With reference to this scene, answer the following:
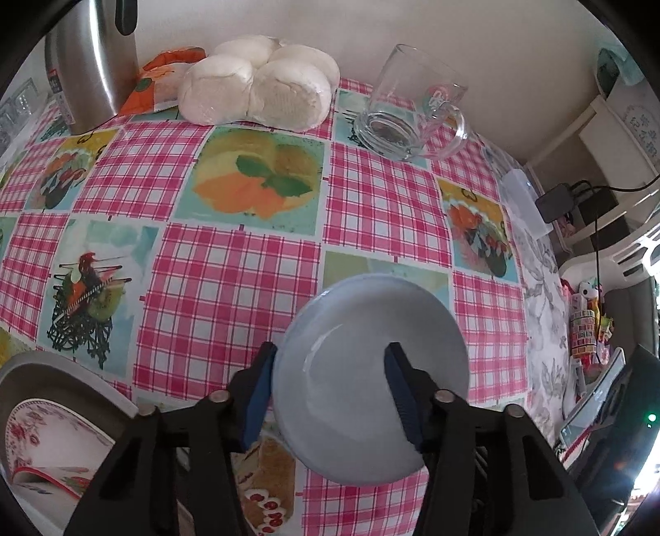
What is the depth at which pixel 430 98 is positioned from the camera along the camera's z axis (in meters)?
0.163

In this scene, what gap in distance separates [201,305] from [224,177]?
10.6 centimetres

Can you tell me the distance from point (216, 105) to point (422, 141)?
206mm

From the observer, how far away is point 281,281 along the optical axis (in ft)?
0.561

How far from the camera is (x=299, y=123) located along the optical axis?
0.667 feet

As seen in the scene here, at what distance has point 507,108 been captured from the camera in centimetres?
30.0

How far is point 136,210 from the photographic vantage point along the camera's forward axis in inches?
6.11

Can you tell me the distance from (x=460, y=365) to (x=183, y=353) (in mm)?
174

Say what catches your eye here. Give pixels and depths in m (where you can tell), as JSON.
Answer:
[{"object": "glass mug", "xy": [408, 107]}, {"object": "blue bowl", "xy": [367, 384]}, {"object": "checked tablecloth", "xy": [231, 264], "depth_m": 0.165}]

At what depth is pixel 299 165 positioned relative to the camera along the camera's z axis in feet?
0.666

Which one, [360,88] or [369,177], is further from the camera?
[360,88]

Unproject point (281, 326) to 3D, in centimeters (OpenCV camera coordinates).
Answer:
(-3.1, 2.8, 16.2)

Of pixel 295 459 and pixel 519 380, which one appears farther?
pixel 519 380

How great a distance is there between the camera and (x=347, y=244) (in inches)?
7.57

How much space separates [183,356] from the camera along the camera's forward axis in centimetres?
13.9

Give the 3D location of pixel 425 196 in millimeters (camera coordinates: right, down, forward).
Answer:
(100, -89, 235)

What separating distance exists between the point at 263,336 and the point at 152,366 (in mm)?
81

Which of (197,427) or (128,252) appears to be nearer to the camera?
(197,427)
